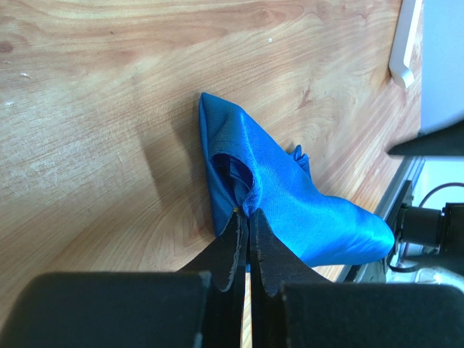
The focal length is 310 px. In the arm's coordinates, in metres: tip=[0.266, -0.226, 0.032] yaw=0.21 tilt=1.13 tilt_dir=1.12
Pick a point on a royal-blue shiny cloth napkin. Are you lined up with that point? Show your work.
Royal-blue shiny cloth napkin: pixel (333, 233)
Where the gripper would land if it went straight down: (211, 210)
Error right in the image ≈ 0.085 m
Error up in the image ≈ -0.024 m
Image right, in the arm's axes = (cos(yaw), sin(yaw)) = (cos(0.21), sin(0.21)) = (0.978, 0.208)
Image up, in the arm's axes = (-sin(yaw), cos(yaw)) = (-0.208, 0.978)
Move = error right × image right + error up × image up = 0.085 × (0.978, 0.208) + (-0.024) × (-0.208, 0.978) = (0.088, -0.006) m
Target = tip + move = (0.266, -0.226) + (0.088, -0.006) = (0.354, -0.232) m
Distance to move = √(0.088² + (-0.006)²) = 0.088 m
Lined up (within 0.02 m)? 0.088 ≥ 0.02, so no
